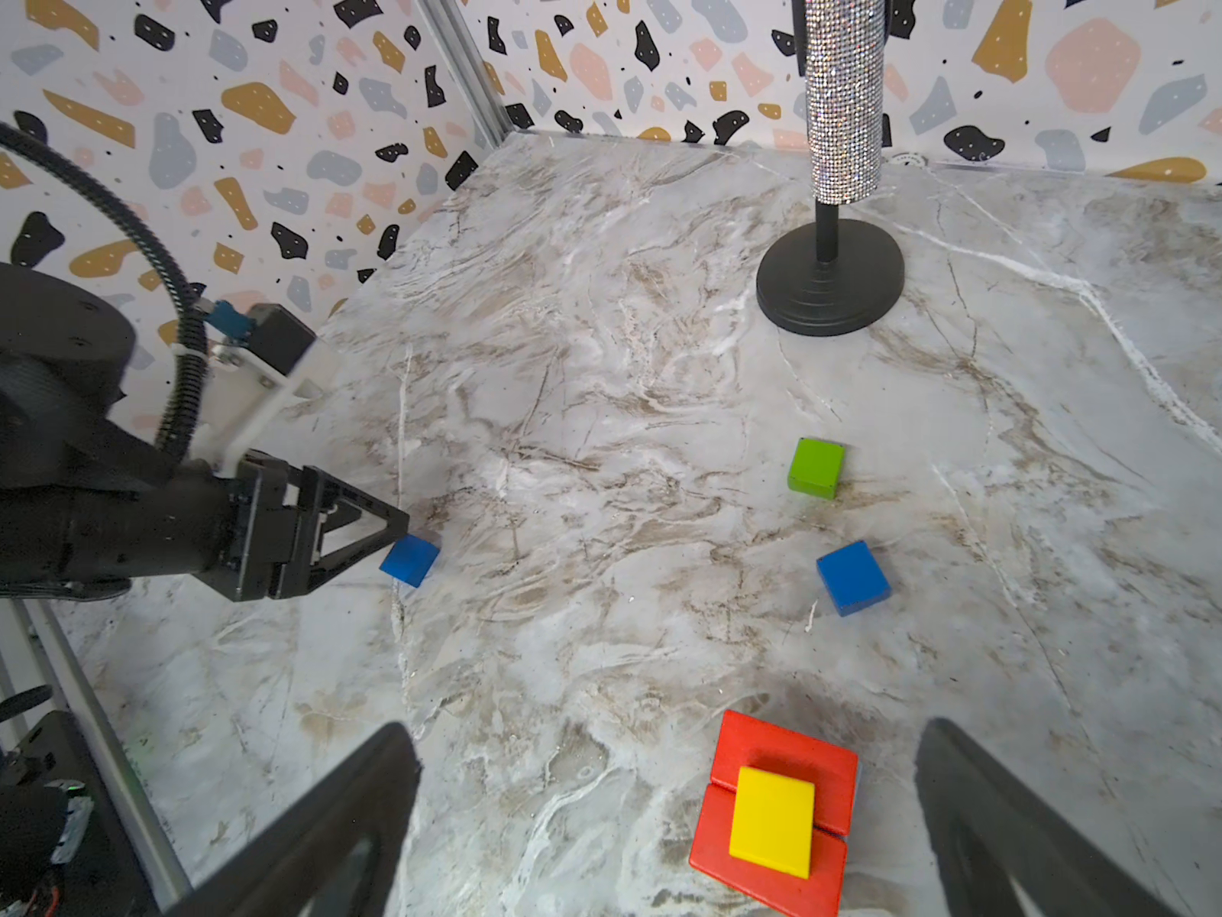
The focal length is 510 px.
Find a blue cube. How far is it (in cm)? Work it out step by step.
Position in the image: (849, 571)
Edge pixels: (828, 590), (878, 566)
Size in pixels = sqrt((878 - 828)^2 + (590 - 566)^2) = 55 px
Real size: about 3.1 cm
Depth = focal length * real size / size in pixels = 510 * 3.1 / 55 = 28.7 cm
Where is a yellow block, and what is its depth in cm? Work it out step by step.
Position in the image: (767, 832)
Edge pixels: (734, 818), (812, 828)
Size in pixels = sqrt((812 - 734)^2 + (828 - 818)^2) = 79 px
Real size: about 3.0 cm
Depth = focal length * real size / size in pixels = 510 * 3.0 / 79 = 19.4 cm
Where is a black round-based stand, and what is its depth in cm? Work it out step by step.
Position in the image: (829, 278)
Edge pixels: (781, 327), (880, 228)
Size in pixels = sqrt((880 - 781)^2 + (327 - 228)^2) = 140 px
Real size: about 11.5 cm
Depth = focal length * real size / size in pixels = 510 * 11.5 / 140 = 41.9 cm
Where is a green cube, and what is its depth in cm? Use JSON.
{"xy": [813, 475], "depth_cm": 32.2}
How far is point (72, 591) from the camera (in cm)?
24.1
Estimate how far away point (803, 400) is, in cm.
37.1
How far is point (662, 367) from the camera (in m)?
0.424
